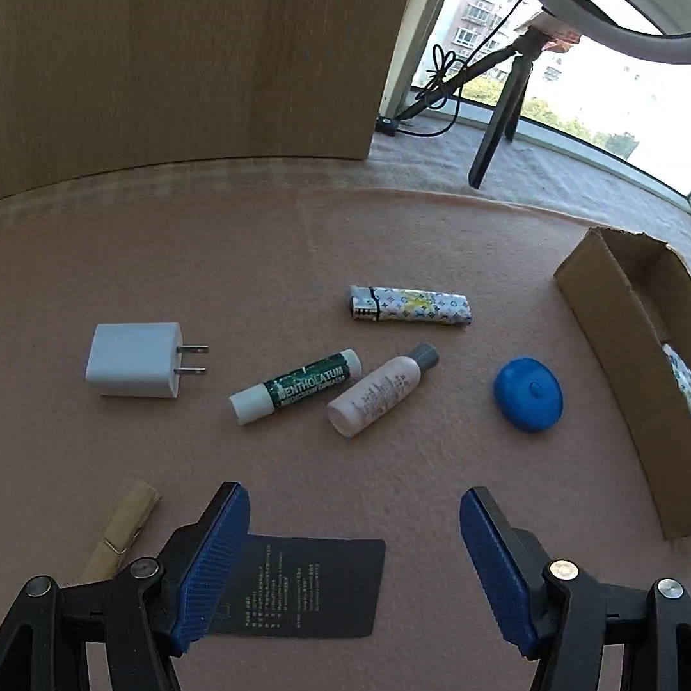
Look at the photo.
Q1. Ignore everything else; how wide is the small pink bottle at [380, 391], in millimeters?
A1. approx. 20 millimeters

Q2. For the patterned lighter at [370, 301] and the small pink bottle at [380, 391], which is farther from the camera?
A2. the patterned lighter

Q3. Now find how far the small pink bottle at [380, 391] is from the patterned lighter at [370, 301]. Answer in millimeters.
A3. approx. 64 millimeters

